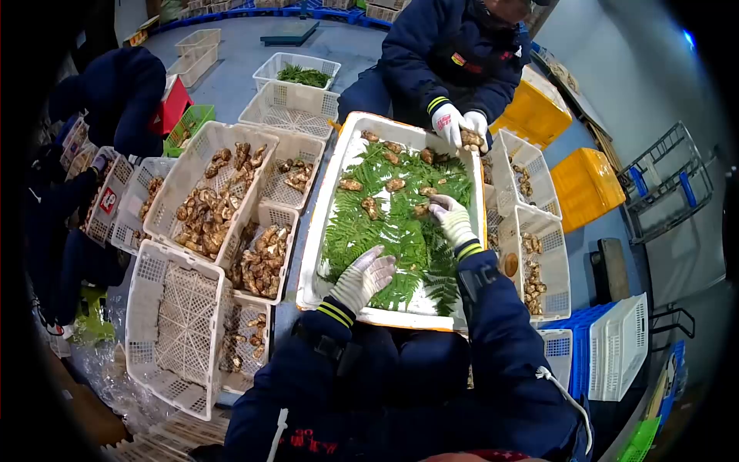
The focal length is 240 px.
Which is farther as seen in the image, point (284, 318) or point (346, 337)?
point (284, 318)

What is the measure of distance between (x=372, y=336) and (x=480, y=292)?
0.764ft

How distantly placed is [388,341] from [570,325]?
1.047 meters

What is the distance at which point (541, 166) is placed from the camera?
1118 mm

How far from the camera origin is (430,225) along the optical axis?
68.5 cm

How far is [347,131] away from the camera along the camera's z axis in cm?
63.7

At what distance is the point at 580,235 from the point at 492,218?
1.084 meters

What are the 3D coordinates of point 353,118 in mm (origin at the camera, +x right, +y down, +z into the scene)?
(-86, -331, 656)

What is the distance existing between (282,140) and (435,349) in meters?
1.042

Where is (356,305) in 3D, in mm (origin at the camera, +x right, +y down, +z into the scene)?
(-49, 149, 439)

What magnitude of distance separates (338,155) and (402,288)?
387 millimetres

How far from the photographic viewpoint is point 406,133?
0.720 m

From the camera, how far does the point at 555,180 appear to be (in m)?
1.249

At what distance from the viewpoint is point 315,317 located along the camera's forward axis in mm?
386

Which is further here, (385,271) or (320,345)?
(385,271)

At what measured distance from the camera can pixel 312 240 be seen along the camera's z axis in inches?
19.52

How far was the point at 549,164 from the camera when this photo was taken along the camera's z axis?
1.262 meters

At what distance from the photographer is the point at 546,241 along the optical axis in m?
0.987

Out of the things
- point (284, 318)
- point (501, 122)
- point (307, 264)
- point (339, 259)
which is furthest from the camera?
point (501, 122)

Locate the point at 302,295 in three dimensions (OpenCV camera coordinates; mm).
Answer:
(-165, 137, 452)

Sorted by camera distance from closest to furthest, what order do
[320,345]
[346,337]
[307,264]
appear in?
[320,345] < [346,337] < [307,264]

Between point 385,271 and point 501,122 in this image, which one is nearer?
point 385,271

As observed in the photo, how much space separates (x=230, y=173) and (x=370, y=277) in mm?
715
